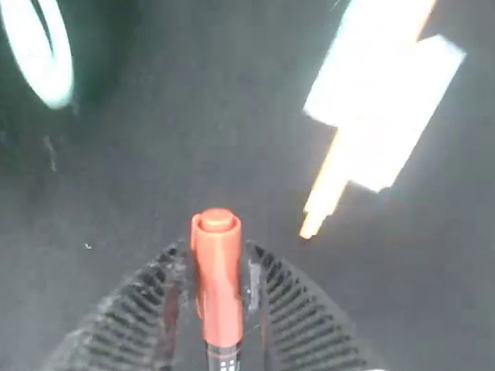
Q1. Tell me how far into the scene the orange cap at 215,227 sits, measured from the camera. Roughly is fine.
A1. Around 12 cm.

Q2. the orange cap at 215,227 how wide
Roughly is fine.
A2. I'd estimate 1 cm.

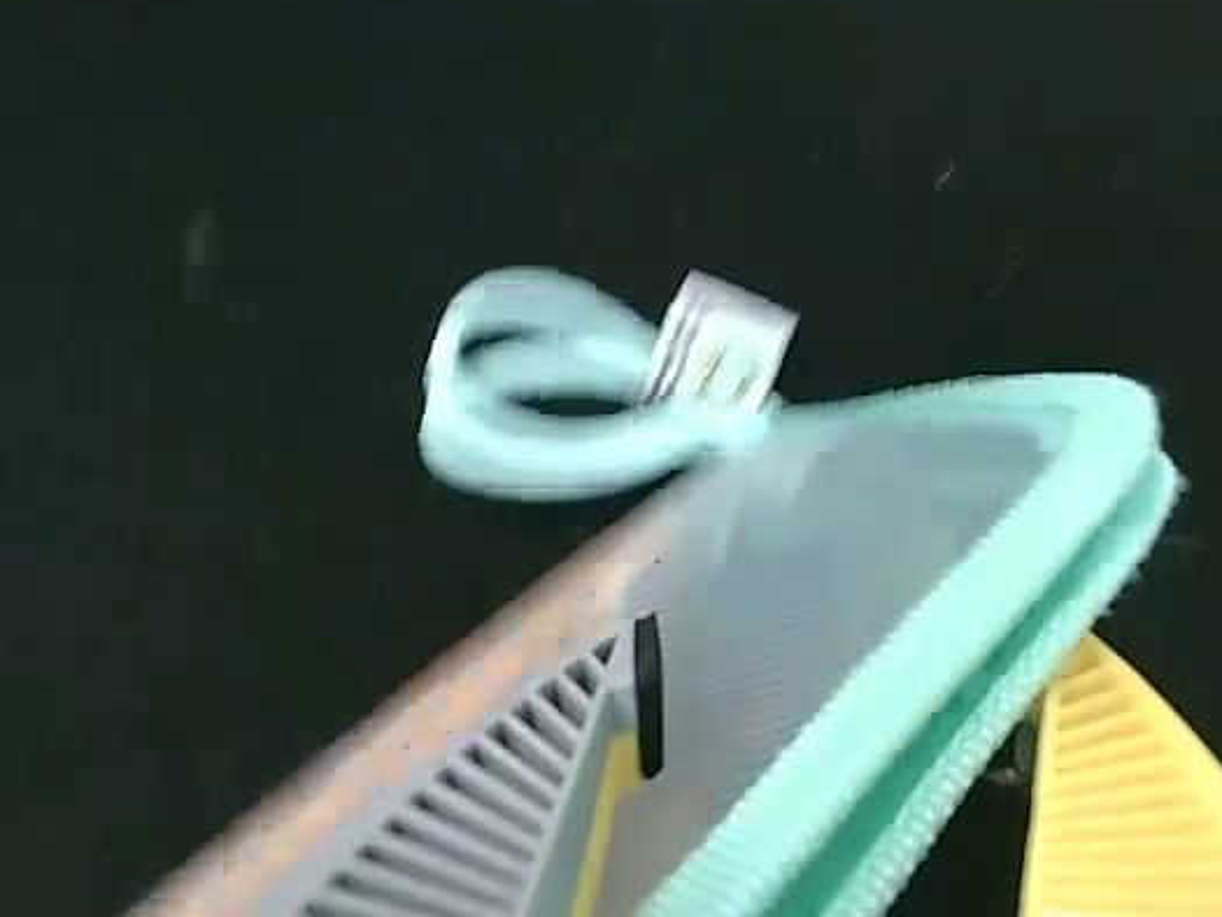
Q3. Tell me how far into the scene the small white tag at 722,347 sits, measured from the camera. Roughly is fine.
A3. Around 28 cm.

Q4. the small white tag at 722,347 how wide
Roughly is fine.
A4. I'd estimate 3 cm.

